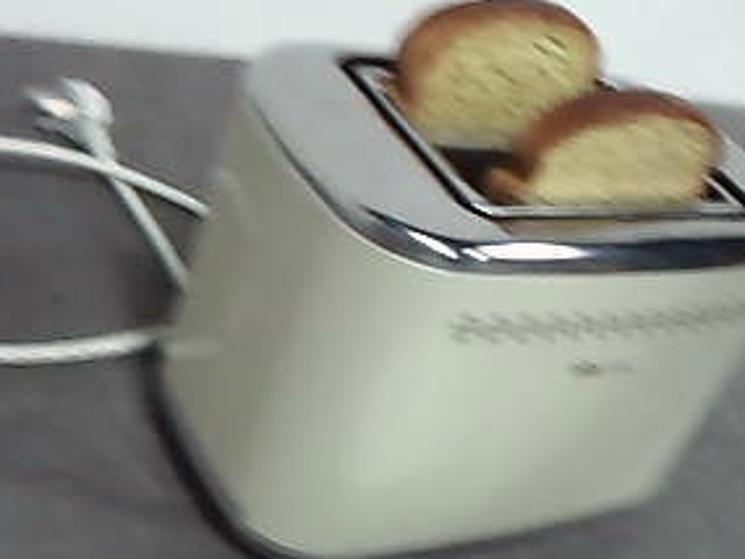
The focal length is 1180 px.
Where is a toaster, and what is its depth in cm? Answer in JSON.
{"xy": [414, 364], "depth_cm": 42.9}
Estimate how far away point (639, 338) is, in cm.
48.0
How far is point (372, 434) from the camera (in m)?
0.45
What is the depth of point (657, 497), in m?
0.64
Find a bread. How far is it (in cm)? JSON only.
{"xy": [484, 66], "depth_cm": 48.4}
